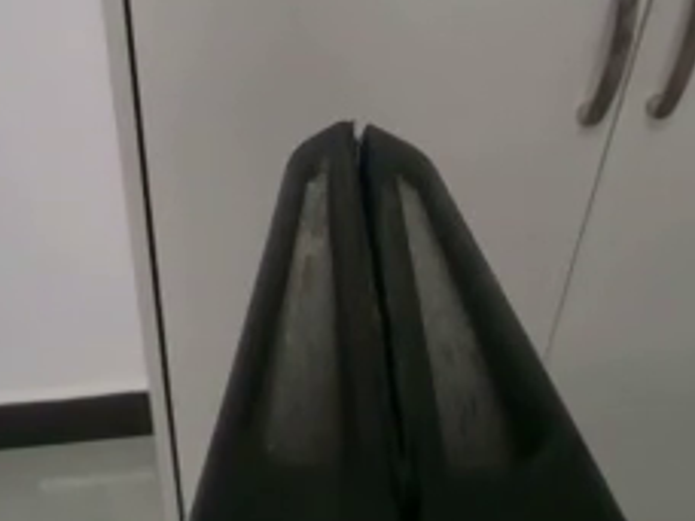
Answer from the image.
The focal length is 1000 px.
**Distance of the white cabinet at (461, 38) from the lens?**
About 43.2cm.

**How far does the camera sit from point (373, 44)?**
It's roughly 42.2cm from the lens.

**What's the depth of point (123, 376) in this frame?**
It's roughly 94.0cm from the lens.

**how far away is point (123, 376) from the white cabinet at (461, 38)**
Roughly 60.7cm in a straight line.

